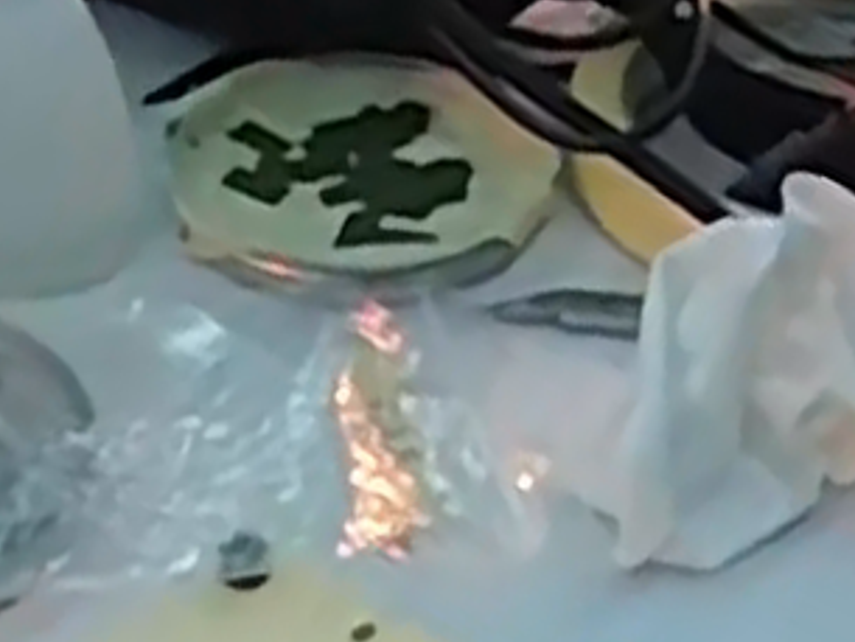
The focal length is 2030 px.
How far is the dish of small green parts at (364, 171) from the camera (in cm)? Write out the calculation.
Edge pixels: (168, 178), (561, 163)
Actual size ≈ 8.2 cm
Size in pixels = √((561 − 168)² + (178 − 163)²) = 393 px
Depth = focal length × actual size / size in pixels = 2030 × 8.2 / 393 = 42.4 cm
